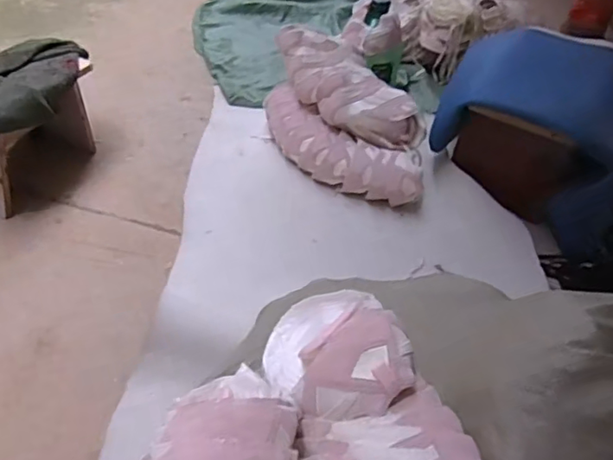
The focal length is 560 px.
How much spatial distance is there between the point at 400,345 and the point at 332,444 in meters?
0.118

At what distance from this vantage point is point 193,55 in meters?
1.913

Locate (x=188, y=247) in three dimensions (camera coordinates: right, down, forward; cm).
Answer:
(-24.7, 3.7, 117.1)

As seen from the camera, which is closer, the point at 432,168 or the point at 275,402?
the point at 275,402

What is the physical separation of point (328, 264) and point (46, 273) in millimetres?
586

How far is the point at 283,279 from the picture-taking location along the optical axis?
4.017 ft

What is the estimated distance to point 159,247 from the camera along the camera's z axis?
3.819ft

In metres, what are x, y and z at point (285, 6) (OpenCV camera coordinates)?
(-0.084, -0.891, 2.252)

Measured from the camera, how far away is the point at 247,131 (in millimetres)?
1537

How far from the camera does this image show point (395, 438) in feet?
1.700

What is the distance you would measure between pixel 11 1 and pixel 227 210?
1551 mm

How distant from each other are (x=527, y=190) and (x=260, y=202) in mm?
632

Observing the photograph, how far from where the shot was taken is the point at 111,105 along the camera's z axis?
1610 millimetres

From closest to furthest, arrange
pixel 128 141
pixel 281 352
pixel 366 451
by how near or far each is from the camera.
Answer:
pixel 366 451 < pixel 281 352 < pixel 128 141

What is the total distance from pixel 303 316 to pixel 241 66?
123.6 centimetres

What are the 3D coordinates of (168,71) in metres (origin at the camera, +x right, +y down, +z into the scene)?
(-0.452, -0.518, 1.818)

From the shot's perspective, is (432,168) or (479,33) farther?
(479,33)

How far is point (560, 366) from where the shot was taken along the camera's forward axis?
609mm

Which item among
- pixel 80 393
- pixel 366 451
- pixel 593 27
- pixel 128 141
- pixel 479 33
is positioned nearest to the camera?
pixel 366 451

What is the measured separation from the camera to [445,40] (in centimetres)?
193.4

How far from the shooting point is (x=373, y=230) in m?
1.338

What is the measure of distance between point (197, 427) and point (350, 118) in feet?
3.213

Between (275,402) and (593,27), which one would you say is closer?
(275,402)
